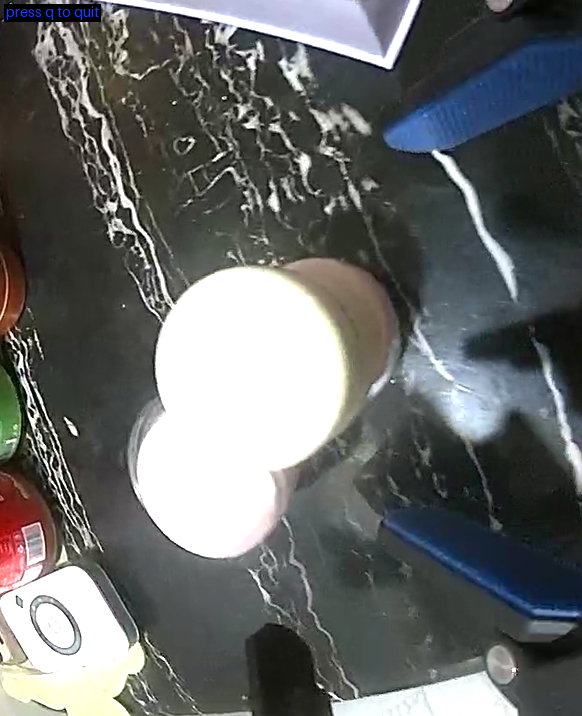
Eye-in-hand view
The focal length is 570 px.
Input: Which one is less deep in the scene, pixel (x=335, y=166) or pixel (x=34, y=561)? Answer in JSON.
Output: {"estimate": "pixel (x=335, y=166)"}
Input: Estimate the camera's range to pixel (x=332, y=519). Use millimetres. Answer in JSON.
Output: {"estimate_mm": 245}
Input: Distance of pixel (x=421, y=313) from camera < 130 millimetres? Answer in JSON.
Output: {"estimate": false}
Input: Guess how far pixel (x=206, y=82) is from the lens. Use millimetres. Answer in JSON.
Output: {"estimate_mm": 247}
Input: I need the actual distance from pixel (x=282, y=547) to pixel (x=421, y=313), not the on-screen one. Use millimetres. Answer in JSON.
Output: {"estimate_mm": 124}
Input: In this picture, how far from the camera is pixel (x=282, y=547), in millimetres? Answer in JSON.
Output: {"estimate_mm": 254}
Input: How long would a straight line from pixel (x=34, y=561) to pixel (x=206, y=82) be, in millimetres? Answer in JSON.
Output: {"estimate_mm": 269}
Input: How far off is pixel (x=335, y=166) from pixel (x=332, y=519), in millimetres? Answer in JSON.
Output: {"estimate_mm": 154}
